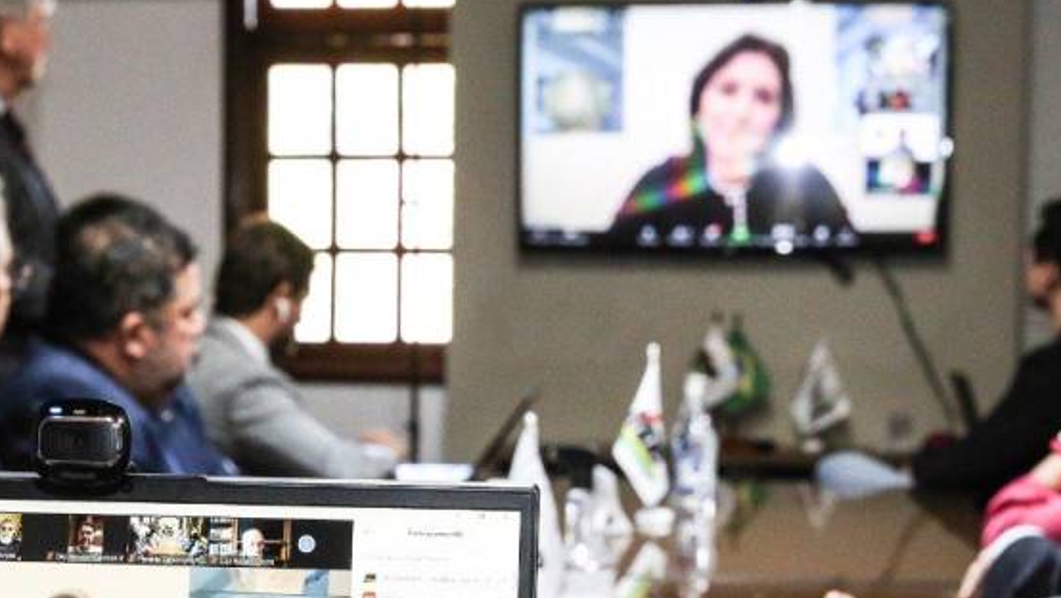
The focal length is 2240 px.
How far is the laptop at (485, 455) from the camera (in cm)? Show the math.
Edges: (394, 478), (536, 398)
Actual size: about 34.4 cm
Size in the image = sqrt((536 - 394)^2 + (478 - 398)^2) = 163 px
Depth = focal length * actual size / size in the image = 2240 * 34.4 / 163 = 472.7 cm
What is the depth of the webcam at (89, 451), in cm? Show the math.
Edges: (35, 445), (132, 445)
Actual size: about 5.1 cm
Size in the image = 132 - 35 = 97 px
Depth = focal length * actual size / size in the image = 2240 * 5.1 / 97 = 117.8 cm
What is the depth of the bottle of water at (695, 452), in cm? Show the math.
Edges: (694, 371), (694, 514)
Actual size: about 28.1 cm
Size in the image = 514 - 371 = 143 px
Depth = focal length * actual size / size in the image = 2240 * 28.1 / 143 = 440.2 cm
